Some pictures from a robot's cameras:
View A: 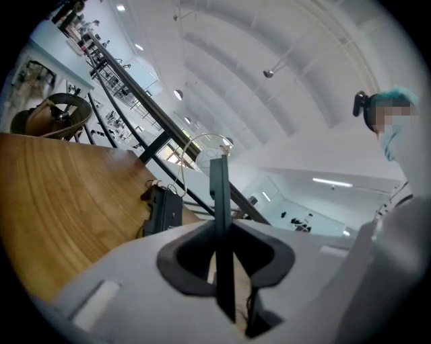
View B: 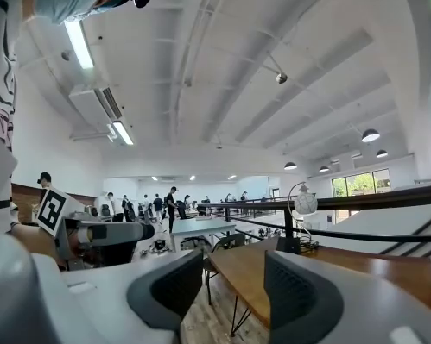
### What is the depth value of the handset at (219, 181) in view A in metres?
0.11 m from the camera.

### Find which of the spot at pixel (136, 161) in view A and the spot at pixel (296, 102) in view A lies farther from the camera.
My answer is the spot at pixel (296, 102) in view A.

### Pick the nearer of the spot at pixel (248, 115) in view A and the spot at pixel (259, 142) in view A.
The spot at pixel (248, 115) in view A is in front.

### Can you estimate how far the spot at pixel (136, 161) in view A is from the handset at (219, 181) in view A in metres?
Estimated: 0.55 m.

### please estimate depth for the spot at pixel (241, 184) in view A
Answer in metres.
The spot at pixel (241, 184) in view A sits about 3.75 m away.

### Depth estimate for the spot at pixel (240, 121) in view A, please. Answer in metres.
It's roughly 4.24 m from the lens.

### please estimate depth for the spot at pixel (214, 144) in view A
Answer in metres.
5.81 m.

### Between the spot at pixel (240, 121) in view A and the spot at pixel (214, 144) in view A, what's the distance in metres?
Just about 2.13 m.

